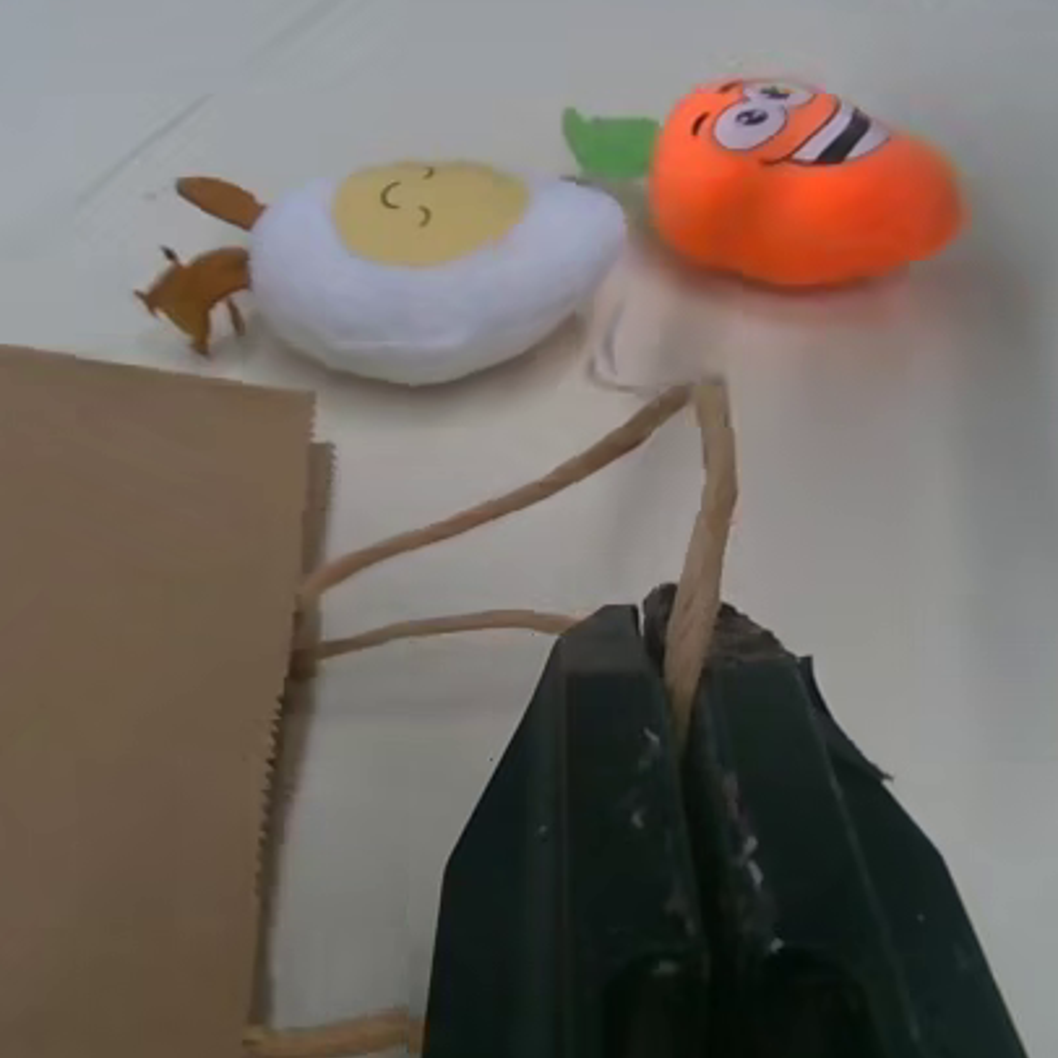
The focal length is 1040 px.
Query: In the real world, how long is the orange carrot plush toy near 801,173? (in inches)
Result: 3.5 in
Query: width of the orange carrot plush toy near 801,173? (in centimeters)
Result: 5.3 cm
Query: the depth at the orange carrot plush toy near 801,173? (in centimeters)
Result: 27.0 cm
